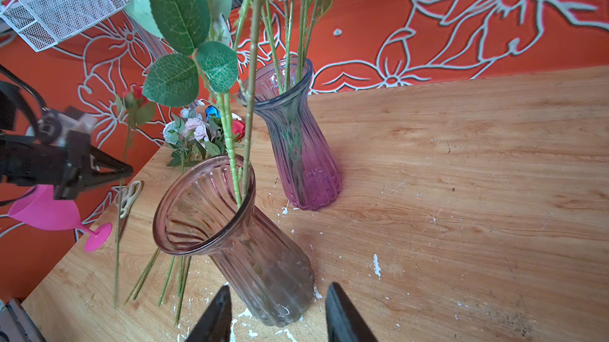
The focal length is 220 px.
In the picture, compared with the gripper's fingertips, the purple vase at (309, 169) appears higher.
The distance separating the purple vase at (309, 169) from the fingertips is 265 millimeters.
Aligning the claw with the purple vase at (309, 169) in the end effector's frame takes 41 millimeters right and 71 millimeters down.
